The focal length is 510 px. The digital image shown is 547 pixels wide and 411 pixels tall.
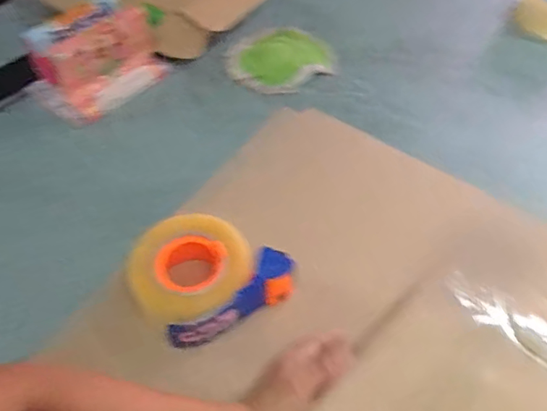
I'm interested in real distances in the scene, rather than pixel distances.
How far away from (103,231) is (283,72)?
0.42 meters

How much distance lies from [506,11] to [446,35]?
5.45 inches

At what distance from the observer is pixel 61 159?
739mm

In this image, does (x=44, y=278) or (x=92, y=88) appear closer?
(x=44, y=278)

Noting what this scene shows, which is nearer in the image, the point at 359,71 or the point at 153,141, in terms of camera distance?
the point at 153,141

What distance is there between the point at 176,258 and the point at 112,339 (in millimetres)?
120

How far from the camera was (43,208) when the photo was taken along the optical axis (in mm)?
690

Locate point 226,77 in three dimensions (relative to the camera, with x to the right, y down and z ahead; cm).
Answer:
(-7.9, -21.5, 86.1)

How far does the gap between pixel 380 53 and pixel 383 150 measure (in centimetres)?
22.0

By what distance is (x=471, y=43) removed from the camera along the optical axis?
0.94 meters

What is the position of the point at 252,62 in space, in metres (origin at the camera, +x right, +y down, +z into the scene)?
(-0.036, -0.244, 0.872)

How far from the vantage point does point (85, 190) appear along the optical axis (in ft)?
2.30

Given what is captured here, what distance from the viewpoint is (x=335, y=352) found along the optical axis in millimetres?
516

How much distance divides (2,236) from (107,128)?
0.22m

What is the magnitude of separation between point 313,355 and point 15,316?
0.35 metres

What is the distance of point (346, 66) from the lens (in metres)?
0.87

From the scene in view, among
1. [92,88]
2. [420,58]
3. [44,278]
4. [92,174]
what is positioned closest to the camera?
[44,278]

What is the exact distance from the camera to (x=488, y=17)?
0.98 m

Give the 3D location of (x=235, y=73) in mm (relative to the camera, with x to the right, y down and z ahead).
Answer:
(-64, -223, 866)

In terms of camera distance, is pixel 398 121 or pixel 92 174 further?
pixel 398 121

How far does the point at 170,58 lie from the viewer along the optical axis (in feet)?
2.83

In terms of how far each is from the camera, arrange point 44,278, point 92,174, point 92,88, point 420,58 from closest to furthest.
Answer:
point 44,278
point 92,174
point 92,88
point 420,58

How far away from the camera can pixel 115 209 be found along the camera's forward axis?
0.68m
